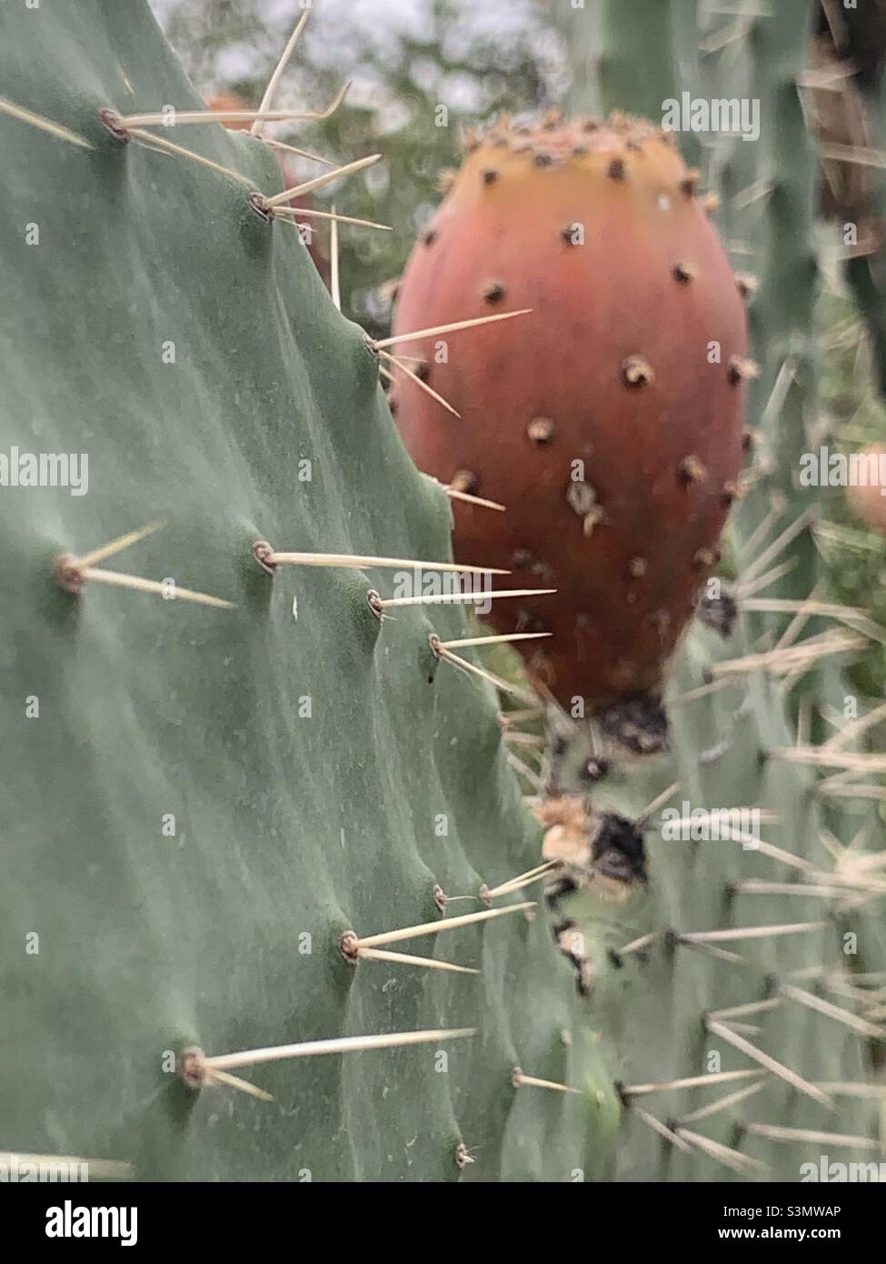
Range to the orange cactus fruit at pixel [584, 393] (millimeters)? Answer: about 244 mm
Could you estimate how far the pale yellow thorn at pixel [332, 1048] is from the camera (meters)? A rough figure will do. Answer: about 0.17 m
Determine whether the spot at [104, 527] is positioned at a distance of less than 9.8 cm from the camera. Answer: nope
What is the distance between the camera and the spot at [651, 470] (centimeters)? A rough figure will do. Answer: about 25 cm
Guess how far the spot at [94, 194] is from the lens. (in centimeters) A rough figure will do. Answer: about 16 cm
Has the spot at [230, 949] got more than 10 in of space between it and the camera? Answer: nope
